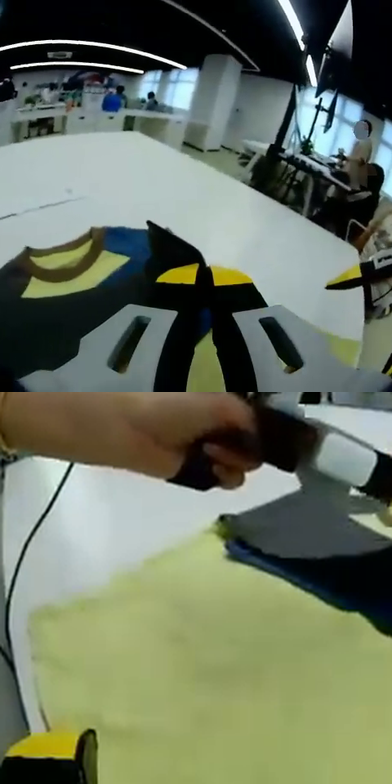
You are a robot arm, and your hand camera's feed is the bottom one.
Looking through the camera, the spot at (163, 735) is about 8.2 in away.
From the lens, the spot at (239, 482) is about 8.6 in away.
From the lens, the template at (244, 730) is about 7.8 in away.
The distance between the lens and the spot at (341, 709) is 7.6 in.
